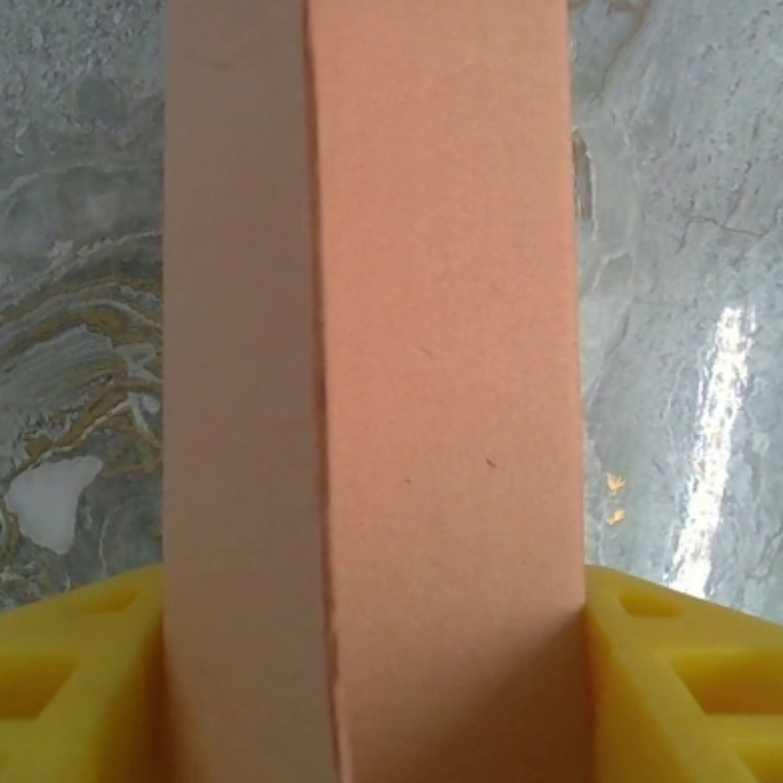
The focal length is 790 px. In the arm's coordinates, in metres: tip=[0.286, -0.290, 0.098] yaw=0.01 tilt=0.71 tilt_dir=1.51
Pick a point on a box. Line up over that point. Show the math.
Box: at (393, 235)
Where the gripper would land: (373, 611)
Error right in the image ≈ 0.001 m
Error up in the image ≈ 0.038 m
Image right, in the arm's axes = (cos(yaw), sin(yaw)) = (cos(0.01), sin(0.01)) = (1.000, 0.010)
Image up, in the arm's axes = (-sin(yaw), cos(yaw)) = (-0.010, 1.000)
Move = error right · image right + error up · image up = 0.001 · (1.000, 0.010) + 0.038 · (-0.010, 1.000) = (0.001, 0.038) m
Target = tip + move = (0.286, -0.290) + (0.001, 0.038) = (0.287, -0.252) m
Distance to move = √(0.001² + 0.038²) = 0.038 m
Lined up already (within 0.02 m)? 0.038 ≥ 0.02, so no
